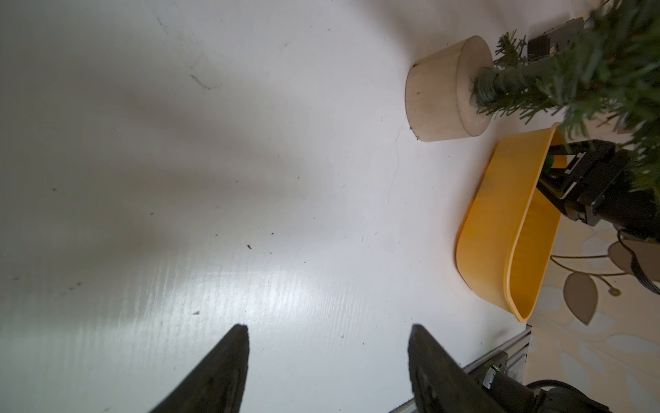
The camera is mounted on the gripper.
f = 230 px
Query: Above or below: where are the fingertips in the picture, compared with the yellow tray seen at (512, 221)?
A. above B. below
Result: B
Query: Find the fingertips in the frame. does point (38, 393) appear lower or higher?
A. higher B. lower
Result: B
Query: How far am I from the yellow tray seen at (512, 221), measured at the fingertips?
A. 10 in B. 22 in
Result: A
